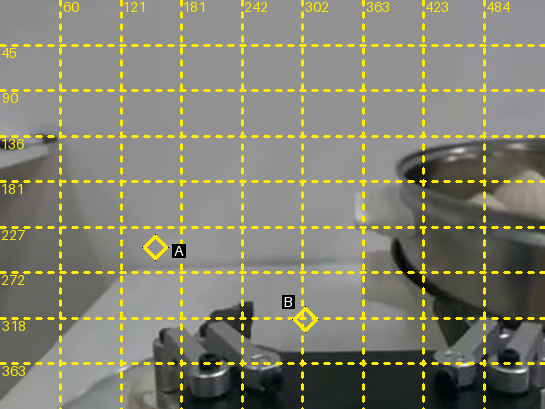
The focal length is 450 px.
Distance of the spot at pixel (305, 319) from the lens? 57.1 cm
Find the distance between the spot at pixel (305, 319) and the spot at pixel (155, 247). 30.7 cm
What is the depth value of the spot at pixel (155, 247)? 75.9 cm
